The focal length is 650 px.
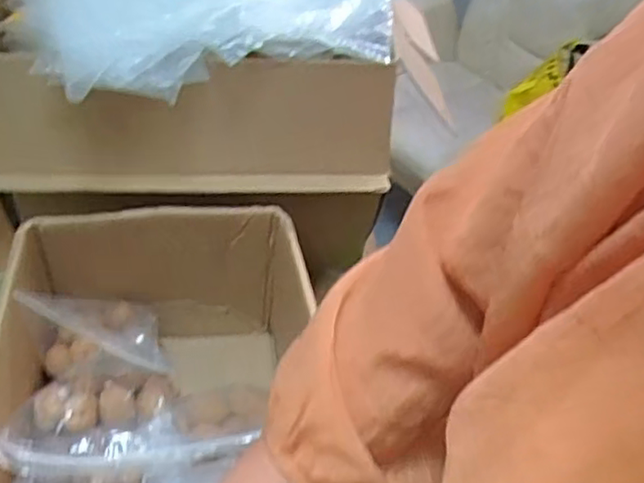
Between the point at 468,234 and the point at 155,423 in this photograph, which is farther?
the point at 155,423

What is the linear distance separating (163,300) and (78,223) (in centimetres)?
13.6

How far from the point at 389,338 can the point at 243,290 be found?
13.19 inches

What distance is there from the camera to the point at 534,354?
0.794 ft

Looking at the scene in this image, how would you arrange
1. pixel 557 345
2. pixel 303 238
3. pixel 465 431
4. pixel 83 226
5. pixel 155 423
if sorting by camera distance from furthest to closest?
pixel 303 238 → pixel 83 226 → pixel 155 423 → pixel 465 431 → pixel 557 345

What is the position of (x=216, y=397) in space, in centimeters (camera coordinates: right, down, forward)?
(-9.5, 14.0, 58.4)

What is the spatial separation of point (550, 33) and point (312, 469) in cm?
154.2

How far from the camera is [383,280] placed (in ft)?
1.238

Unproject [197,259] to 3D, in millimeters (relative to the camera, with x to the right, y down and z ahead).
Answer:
(-124, 18, 640)

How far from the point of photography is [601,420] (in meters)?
0.205

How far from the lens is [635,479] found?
193 millimetres

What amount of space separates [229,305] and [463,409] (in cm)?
44.4

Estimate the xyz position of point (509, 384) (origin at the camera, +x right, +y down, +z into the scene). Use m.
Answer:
(0.070, 0.054, 0.252)

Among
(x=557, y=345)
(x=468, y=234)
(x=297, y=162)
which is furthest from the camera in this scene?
(x=297, y=162)

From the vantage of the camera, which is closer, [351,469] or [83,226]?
[351,469]

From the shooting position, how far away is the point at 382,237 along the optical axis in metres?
0.780

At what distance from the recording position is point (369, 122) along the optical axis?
0.642 m

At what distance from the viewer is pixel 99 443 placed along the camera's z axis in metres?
0.490

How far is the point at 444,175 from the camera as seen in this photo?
37.4 centimetres

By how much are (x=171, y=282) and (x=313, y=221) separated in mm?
182

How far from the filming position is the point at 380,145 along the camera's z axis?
653mm

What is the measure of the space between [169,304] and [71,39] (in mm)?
283
